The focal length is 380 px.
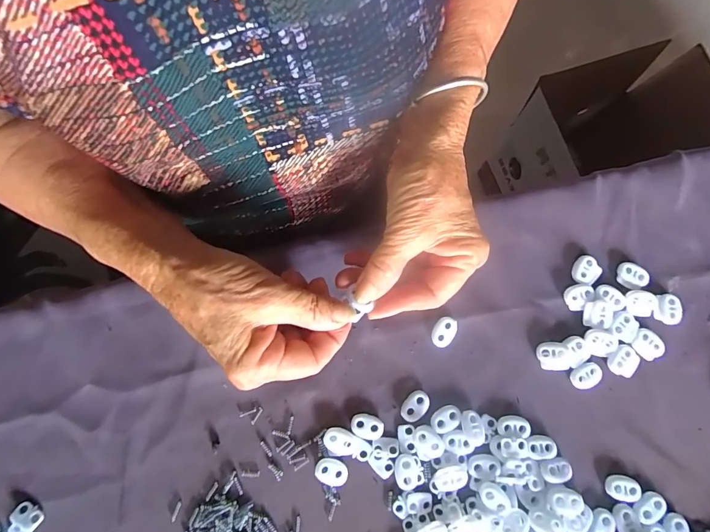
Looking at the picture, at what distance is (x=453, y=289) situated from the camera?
24.3 cm

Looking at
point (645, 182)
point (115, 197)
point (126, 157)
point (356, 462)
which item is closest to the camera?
point (126, 157)

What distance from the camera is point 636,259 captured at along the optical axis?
0.297m

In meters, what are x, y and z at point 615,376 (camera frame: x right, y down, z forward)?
(0.189, 0.080, 0.279)

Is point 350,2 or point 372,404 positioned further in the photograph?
point 372,404

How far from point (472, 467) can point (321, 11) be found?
0.284m

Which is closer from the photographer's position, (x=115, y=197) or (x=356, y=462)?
(x=115, y=197)

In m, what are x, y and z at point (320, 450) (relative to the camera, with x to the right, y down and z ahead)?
(-0.024, 0.128, 0.267)

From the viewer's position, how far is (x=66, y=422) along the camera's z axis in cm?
26.9

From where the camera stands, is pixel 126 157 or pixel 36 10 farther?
pixel 126 157

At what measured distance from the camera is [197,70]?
0.183 m

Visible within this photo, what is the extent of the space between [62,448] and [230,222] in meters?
0.196

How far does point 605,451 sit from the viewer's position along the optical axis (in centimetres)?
27.0

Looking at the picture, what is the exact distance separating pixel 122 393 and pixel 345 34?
0.899ft

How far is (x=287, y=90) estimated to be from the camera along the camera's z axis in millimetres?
209

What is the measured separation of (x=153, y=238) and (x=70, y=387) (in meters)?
0.145

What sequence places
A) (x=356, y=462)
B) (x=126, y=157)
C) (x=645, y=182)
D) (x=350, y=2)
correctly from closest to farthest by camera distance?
(x=350, y=2) → (x=126, y=157) → (x=356, y=462) → (x=645, y=182)

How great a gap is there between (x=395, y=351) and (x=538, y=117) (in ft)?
1.595

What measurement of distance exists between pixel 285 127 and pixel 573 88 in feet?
2.350

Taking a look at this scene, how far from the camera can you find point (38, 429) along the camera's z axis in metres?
0.268

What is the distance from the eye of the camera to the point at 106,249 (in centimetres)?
21.8

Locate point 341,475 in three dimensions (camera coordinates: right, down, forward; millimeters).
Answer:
(-9, 142, 261)

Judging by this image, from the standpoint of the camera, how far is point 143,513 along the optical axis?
0.845 feet
